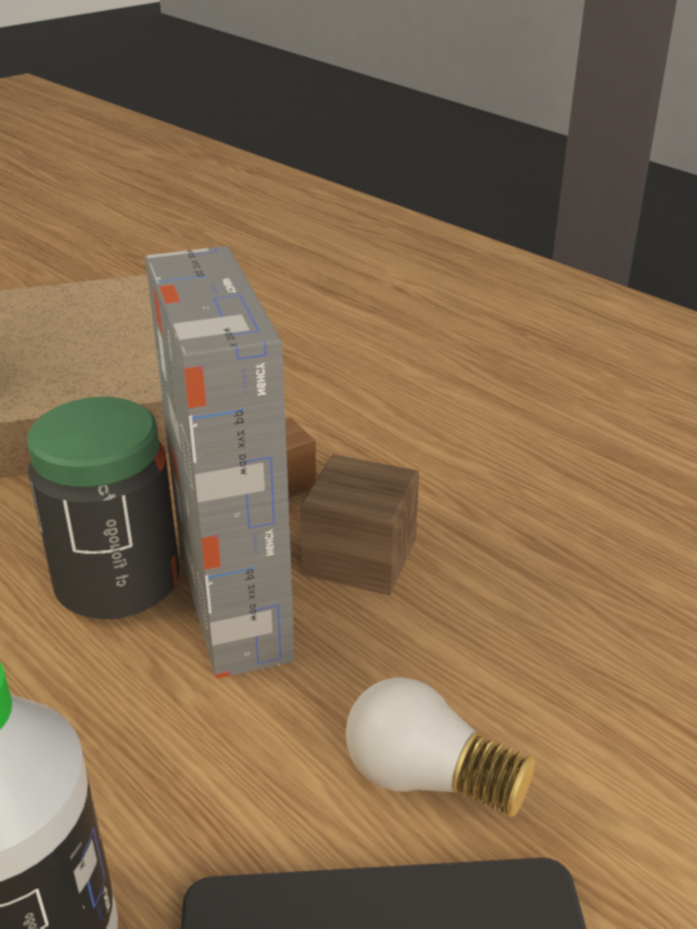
1. What distance is the bulb at (x=431, y=748) from the camera at? Round it.
I'd estimate 16 in.
2. Tell me how far into the scene the cube at (x=359, y=523) sits, measured from the camera. Round it.
20 in, roughly.
3. Tell me the distance between the cube at (x=359, y=523) and the jar at (x=103, y=506). Round it.
They're about 5 in apart.
